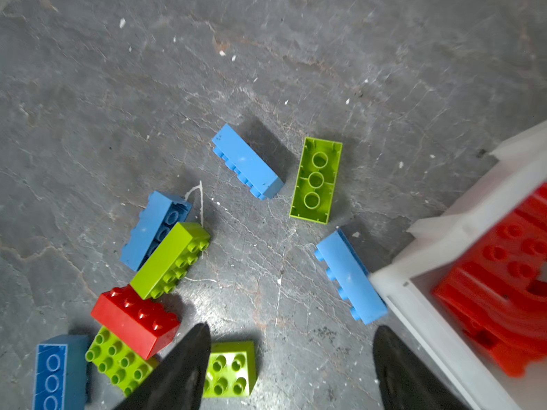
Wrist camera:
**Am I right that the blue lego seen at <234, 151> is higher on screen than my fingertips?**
yes

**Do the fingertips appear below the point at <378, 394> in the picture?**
no

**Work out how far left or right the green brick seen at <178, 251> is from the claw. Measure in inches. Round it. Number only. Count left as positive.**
+4

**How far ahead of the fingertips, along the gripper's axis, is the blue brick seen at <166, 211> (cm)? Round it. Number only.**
12

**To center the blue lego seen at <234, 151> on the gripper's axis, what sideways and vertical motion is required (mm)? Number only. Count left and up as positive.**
[+46, +36]

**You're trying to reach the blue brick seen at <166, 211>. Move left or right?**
left

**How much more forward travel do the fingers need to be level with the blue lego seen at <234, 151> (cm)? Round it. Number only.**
13

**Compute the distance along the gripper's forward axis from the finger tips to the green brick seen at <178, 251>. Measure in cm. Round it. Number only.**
9

